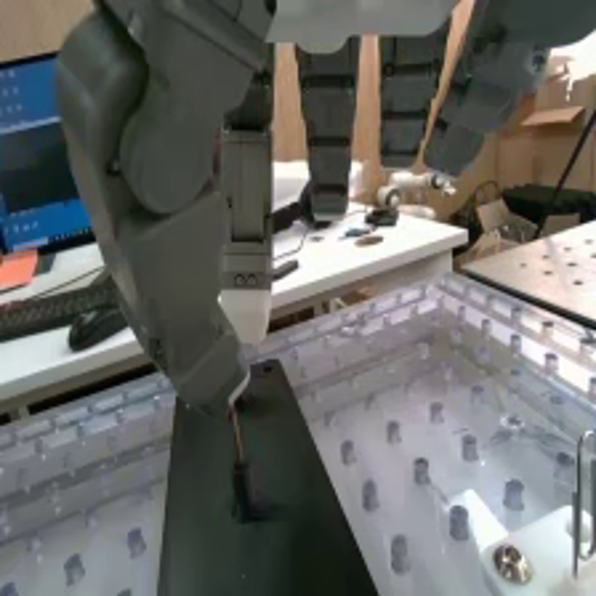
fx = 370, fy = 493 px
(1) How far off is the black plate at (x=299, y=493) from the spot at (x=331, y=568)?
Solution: Roughly 3 centimeters in a straight line.
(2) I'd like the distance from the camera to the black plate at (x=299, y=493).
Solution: Depth: 15 centimeters.
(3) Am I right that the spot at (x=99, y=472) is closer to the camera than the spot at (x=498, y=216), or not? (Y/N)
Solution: Y
